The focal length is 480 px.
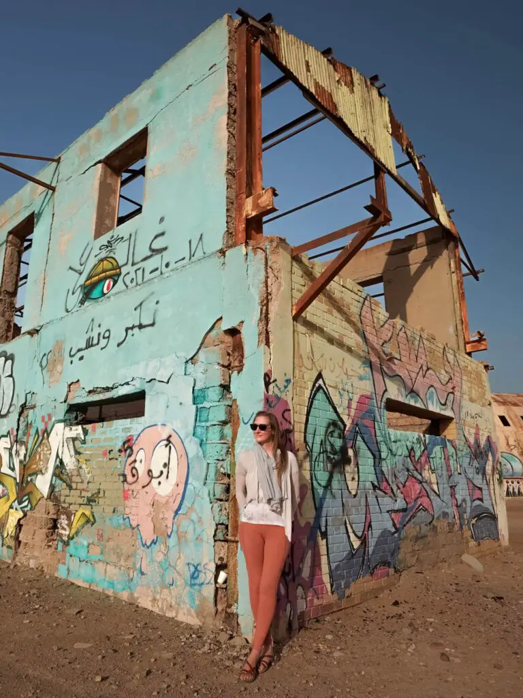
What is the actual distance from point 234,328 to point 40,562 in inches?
161

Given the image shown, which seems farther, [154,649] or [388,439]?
[388,439]

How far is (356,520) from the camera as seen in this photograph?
15.8 ft

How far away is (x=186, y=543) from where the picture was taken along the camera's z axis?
4211mm

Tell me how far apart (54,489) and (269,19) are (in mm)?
5958

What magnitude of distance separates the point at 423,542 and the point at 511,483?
18.4 m

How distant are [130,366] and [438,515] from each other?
4595 mm

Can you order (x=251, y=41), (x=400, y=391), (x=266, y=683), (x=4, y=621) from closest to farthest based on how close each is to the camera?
(x=266, y=683), (x=4, y=621), (x=251, y=41), (x=400, y=391)

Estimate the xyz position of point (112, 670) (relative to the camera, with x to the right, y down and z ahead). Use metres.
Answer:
(-0.99, 2.14, 3.23)

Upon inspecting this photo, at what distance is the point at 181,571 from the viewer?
421 cm

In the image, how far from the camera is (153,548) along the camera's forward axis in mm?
4516

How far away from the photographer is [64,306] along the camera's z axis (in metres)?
6.68

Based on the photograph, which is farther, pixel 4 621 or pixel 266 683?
pixel 4 621

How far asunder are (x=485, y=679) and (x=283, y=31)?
6237mm

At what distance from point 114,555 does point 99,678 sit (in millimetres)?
1891

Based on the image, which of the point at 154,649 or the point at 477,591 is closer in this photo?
the point at 154,649

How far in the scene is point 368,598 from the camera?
480 cm

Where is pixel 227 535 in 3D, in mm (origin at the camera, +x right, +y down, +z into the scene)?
(-281, 1524, 3957)

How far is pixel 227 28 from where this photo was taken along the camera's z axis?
5.13m

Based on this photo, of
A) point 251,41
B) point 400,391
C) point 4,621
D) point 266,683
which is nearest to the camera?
point 266,683

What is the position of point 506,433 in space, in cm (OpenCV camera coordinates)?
(1365, 468, 2689)

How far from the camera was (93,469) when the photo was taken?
5.49 metres

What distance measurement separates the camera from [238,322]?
4289 mm
